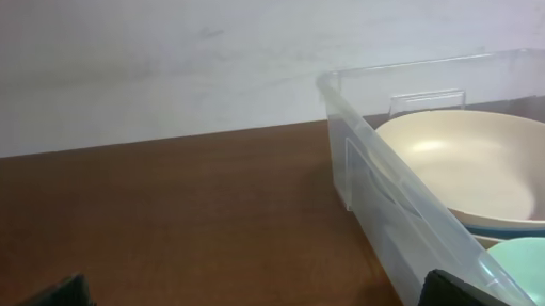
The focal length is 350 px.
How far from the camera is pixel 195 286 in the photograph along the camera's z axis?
31.7 centimetres

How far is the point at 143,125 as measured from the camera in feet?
1.999

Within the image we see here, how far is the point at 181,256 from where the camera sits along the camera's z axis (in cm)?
35.3

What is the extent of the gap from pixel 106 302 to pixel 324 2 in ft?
1.660

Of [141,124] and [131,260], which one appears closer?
[131,260]

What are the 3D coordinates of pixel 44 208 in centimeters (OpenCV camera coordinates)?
(-31.2, 7.6, 45.5)

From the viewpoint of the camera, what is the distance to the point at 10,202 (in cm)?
47.6

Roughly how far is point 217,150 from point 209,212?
169mm

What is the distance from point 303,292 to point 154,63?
438 mm

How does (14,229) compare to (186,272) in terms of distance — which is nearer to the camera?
(186,272)

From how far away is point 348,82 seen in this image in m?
0.415

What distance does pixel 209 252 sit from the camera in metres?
0.357

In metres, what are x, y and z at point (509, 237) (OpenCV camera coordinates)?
(0.172, 0.062, 0.254)

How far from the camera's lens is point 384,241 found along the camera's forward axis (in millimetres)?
323

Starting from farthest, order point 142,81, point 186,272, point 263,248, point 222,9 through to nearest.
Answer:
point 142,81 → point 222,9 → point 263,248 → point 186,272

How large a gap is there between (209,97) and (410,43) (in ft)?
1.151

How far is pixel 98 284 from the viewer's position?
32.7cm

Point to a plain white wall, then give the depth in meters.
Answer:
(131, 49), 0.553 meters
